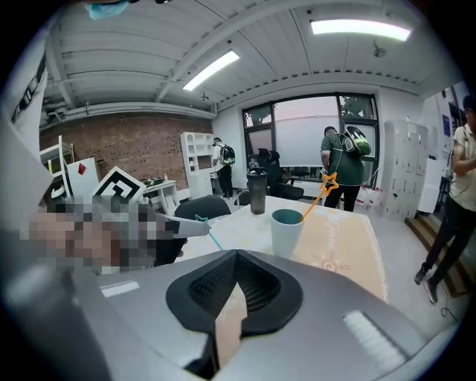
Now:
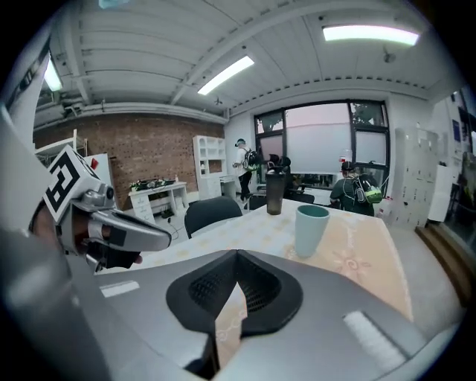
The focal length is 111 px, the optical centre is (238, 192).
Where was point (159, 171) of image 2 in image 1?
[148, 171]
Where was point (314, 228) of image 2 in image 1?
[288, 232]
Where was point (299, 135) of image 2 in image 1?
[288, 128]
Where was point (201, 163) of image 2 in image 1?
[190, 160]
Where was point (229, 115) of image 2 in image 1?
[216, 110]
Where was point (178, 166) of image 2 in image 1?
[167, 164]
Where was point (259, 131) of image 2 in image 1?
[248, 125]
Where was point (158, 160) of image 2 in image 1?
[145, 159]
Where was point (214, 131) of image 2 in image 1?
[202, 126]
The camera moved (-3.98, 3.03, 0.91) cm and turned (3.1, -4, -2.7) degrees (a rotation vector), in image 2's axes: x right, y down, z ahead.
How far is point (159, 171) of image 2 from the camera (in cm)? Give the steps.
Same point in image 1: (148, 171)
Lens distortion: too large to triangulate
Depth by eye ~ 234.1 cm
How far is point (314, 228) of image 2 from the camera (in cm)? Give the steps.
Same point in image 1: (288, 232)
Lens distortion: too large to triangulate
Depth by eye ~ 20.2 cm
